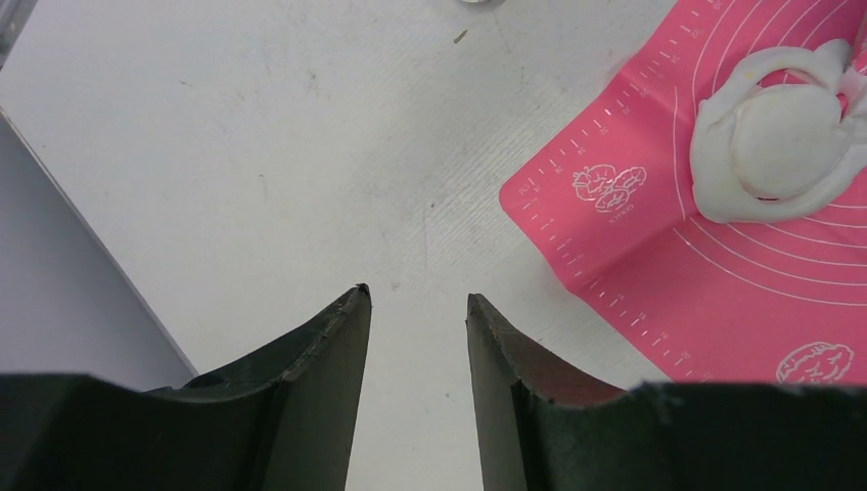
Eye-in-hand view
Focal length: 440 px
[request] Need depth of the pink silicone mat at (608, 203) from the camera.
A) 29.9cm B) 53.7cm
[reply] A)
